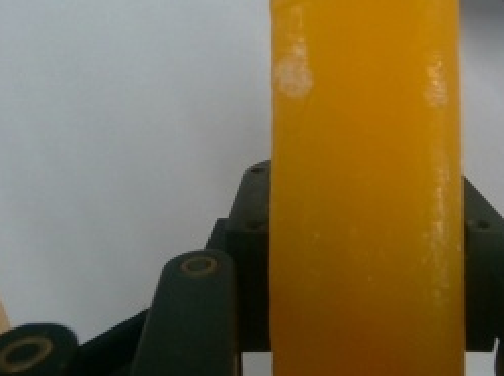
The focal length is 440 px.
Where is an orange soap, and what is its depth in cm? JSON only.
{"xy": [367, 205], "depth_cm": 6.9}
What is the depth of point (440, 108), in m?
0.07
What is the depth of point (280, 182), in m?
0.07
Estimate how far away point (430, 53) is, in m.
0.07
